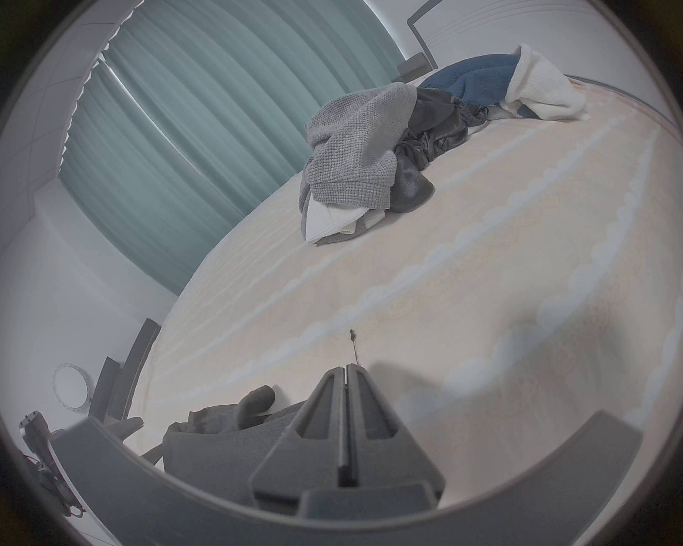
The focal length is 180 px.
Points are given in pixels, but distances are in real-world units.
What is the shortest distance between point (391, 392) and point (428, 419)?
0.024m

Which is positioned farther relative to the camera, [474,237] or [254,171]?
[254,171]

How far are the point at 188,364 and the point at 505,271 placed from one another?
0.453 meters

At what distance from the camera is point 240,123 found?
0.958 meters

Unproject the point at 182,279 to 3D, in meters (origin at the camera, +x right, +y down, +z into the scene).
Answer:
(-1.882, 0.068, 1.771)

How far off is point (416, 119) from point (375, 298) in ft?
0.773

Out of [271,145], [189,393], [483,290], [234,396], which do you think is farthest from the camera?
[271,145]

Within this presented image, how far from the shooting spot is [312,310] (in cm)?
16.4

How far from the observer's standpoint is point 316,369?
12.2 cm

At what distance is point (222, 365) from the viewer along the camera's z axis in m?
0.194

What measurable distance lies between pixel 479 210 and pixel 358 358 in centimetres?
14.6

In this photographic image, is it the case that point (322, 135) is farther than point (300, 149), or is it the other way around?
point (300, 149)

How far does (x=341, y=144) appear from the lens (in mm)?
149

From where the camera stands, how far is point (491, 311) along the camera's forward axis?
8.1cm

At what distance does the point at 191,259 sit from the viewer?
5.307ft

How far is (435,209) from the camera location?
154 mm

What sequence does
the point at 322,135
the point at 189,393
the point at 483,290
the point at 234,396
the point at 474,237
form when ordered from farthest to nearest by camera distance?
the point at 189,393 → the point at 322,135 → the point at 234,396 → the point at 474,237 → the point at 483,290

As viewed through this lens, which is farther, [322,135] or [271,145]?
[271,145]

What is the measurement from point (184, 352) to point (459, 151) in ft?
2.000

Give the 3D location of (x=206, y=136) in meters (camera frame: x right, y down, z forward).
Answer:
(-0.983, -0.997, 0.953)

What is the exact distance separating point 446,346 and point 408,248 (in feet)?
0.274

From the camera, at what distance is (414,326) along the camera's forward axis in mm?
104

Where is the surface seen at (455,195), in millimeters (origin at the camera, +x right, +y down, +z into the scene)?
(107, -73, 149)
